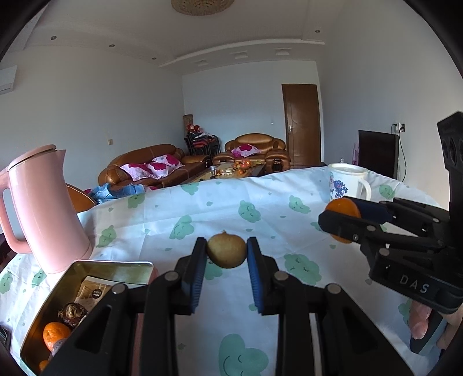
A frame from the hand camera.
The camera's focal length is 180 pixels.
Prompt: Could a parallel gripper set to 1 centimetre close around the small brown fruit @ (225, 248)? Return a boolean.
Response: False

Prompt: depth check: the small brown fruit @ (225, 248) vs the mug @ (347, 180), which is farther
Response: Probably the mug.

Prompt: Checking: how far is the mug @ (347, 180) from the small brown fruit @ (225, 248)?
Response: About 0.342 metres apart.

